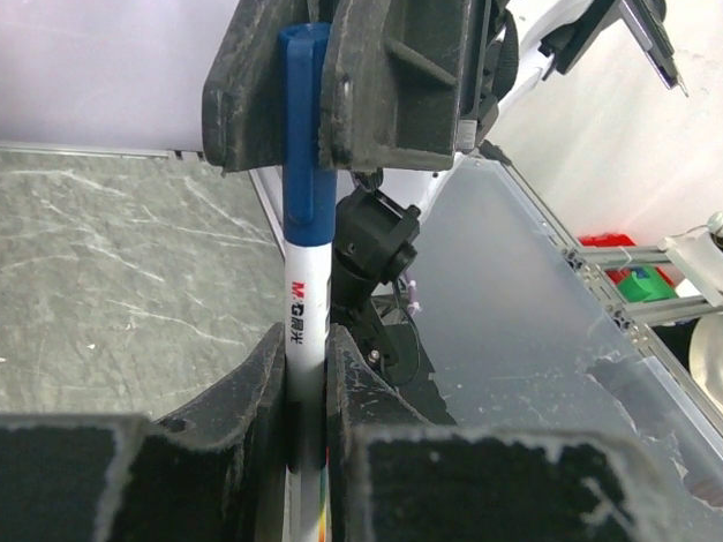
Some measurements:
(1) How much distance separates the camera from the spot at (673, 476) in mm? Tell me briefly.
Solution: The spot at (673, 476) sits about 606 mm away.
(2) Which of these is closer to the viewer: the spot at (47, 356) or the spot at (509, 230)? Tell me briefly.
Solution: The nearer one is the spot at (47, 356).
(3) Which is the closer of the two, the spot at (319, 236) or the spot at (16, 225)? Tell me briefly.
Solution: The spot at (319, 236), I think.
